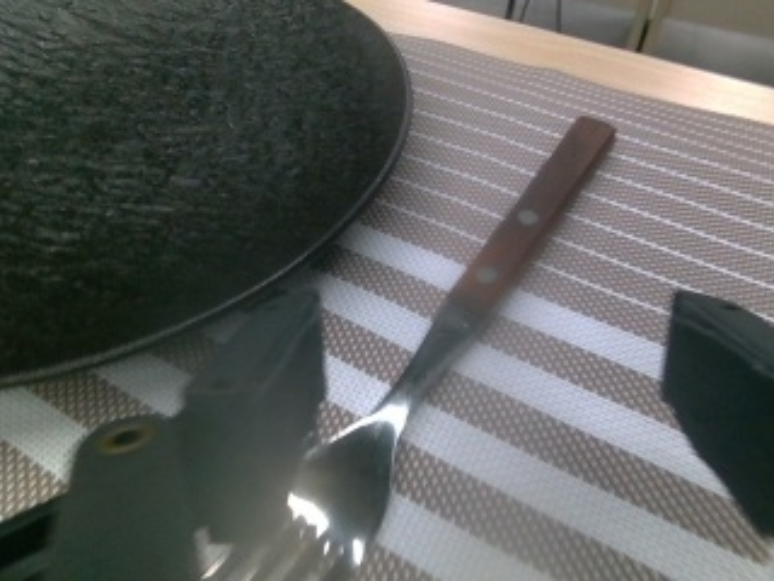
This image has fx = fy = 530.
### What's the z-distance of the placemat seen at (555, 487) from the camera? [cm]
Its depth is about 12.1 centimeters.

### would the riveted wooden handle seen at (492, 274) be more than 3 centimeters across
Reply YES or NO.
NO

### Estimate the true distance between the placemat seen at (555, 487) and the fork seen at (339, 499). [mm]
The distance is about 49 millimeters.

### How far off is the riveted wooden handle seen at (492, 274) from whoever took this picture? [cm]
Maybe 14.9 centimeters.

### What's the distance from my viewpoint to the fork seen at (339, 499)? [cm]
Around 11.8 centimeters.

